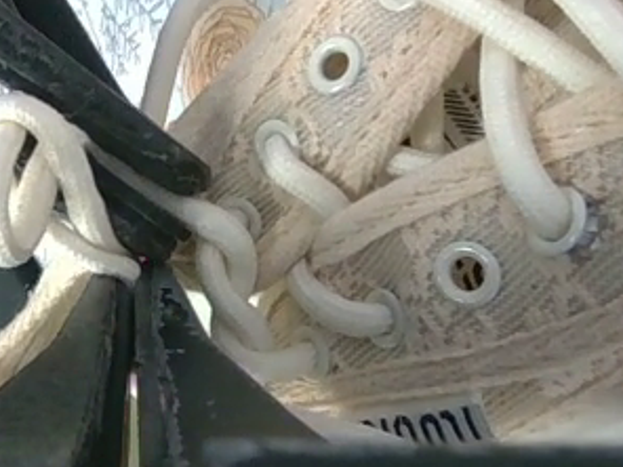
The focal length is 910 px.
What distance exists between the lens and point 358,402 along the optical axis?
5.38 inches

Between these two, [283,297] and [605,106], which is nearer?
[605,106]

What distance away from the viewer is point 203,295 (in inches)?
5.48

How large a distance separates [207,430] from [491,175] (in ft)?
0.187

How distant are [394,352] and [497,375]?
1.5 centimetres

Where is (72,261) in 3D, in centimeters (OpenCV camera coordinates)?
(-3.5, 0.4, 13.1)

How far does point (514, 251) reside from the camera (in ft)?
0.401

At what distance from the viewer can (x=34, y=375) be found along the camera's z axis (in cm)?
9.2

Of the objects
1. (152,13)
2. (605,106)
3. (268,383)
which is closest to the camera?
(605,106)

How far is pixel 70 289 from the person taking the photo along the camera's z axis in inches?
5.39

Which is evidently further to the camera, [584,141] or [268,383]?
[268,383]

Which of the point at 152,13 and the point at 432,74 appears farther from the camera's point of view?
the point at 152,13

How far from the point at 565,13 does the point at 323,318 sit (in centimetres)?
5.3

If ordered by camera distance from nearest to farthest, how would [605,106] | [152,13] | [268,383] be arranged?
[605,106]
[268,383]
[152,13]

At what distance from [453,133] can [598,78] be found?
22mm

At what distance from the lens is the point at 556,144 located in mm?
116

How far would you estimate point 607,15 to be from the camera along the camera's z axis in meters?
0.108

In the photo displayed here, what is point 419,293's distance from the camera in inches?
5.08

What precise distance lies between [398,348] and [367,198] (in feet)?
0.070

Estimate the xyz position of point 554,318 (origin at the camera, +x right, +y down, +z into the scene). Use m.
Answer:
(0.029, 0.010, 0.121)

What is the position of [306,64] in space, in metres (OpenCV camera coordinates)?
(-0.001, -0.026, 0.139)

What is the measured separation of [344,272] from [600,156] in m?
0.039

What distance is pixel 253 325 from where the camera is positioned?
0.137 meters
